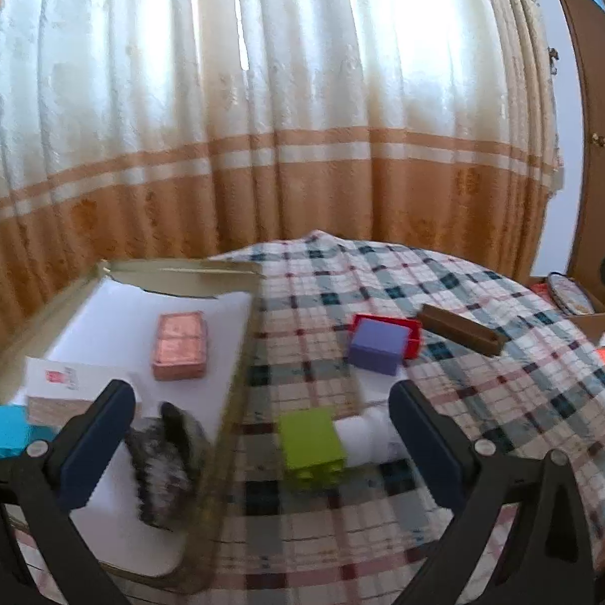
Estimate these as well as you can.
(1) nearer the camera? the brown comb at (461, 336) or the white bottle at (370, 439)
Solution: the white bottle
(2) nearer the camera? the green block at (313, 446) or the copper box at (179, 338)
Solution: the green block
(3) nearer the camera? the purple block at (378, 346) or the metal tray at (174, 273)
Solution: the purple block
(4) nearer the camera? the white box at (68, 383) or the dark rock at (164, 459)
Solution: the dark rock
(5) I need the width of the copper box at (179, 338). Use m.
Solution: 0.044 m
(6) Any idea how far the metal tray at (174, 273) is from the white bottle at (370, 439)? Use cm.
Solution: 26.2 cm
